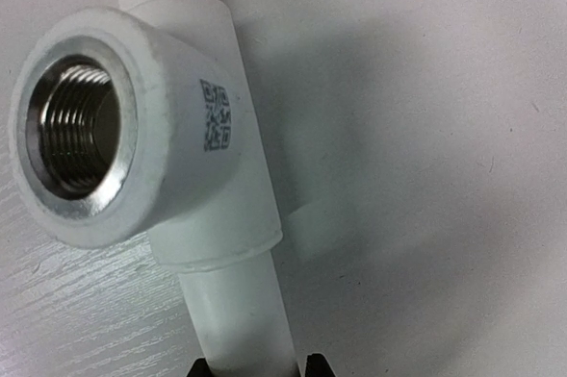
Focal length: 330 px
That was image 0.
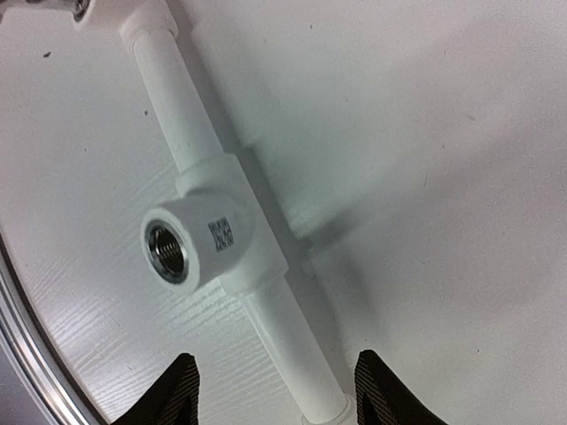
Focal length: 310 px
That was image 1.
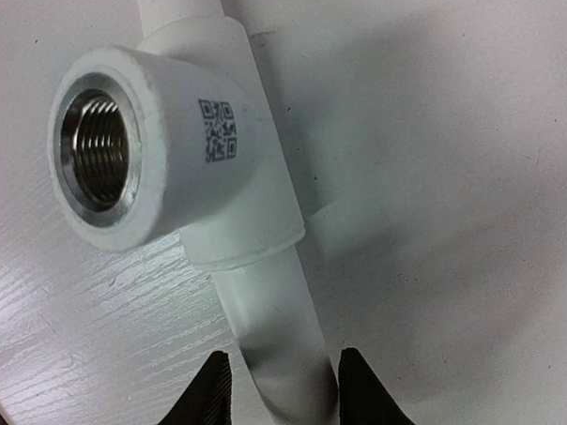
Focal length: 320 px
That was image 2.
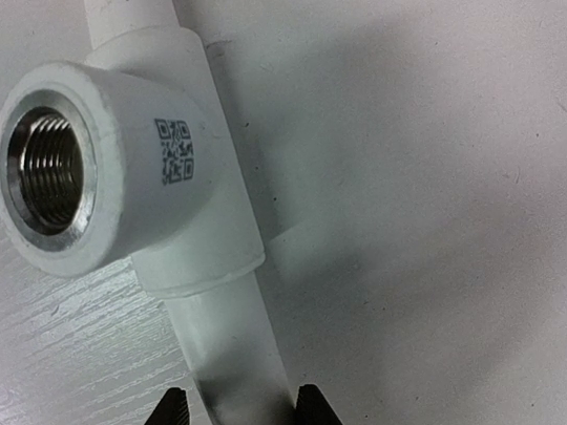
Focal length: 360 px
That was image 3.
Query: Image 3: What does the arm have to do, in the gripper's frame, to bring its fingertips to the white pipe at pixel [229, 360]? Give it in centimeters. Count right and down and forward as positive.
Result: -0.5, -1.9, -0.1
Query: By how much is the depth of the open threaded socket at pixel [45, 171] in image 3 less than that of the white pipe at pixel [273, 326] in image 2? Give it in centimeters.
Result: 2.5
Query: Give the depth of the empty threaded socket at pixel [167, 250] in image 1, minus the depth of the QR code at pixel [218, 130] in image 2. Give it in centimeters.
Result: 5.6
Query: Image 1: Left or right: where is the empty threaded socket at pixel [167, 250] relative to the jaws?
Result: left
